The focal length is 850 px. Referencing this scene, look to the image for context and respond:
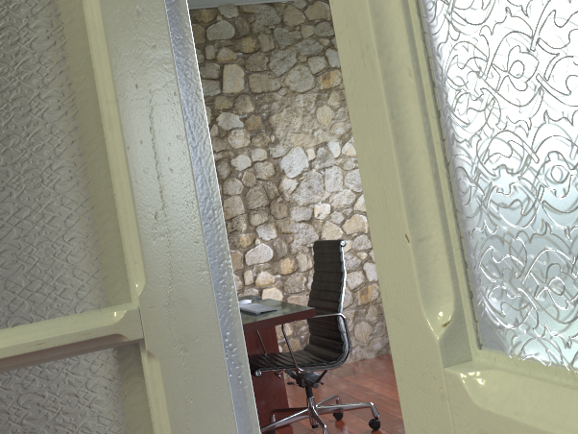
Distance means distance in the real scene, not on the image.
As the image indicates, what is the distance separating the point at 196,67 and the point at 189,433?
38 cm

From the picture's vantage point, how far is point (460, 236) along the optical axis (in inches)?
13.2

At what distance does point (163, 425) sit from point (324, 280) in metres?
3.82

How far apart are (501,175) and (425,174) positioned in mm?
51

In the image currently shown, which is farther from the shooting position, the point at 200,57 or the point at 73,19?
the point at 200,57

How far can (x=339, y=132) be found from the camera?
6499mm

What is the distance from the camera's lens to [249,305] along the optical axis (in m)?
4.70

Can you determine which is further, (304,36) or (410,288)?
(304,36)

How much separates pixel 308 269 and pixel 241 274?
0.51m

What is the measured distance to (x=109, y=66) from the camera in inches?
34.6

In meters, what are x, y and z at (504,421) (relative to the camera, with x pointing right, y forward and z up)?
(0.08, 0.30, -0.07)

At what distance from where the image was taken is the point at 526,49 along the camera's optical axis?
268mm

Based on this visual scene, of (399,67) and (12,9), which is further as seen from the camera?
(12,9)

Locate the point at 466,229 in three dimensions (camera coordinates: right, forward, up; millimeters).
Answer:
(69, 330, -5)

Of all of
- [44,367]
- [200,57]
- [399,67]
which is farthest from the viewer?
[200,57]

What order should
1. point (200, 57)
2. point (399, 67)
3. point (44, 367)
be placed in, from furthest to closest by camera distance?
point (200, 57)
point (44, 367)
point (399, 67)

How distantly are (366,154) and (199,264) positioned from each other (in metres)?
0.54

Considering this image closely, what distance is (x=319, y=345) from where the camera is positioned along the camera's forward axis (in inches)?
186

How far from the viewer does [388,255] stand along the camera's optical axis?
1.22 feet

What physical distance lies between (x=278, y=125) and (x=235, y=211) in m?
0.72

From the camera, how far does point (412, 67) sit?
1.12 feet

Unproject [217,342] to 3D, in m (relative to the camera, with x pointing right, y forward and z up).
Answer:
(-0.07, 0.90, -0.13)

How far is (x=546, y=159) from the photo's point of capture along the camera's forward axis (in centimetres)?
27
